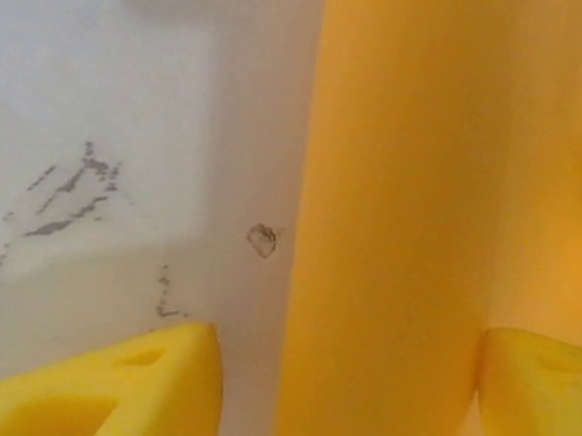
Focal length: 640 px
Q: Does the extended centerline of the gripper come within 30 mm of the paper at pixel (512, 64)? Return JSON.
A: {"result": false}
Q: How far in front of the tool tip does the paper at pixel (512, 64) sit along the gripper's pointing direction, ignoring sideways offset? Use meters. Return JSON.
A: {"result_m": 0.024}
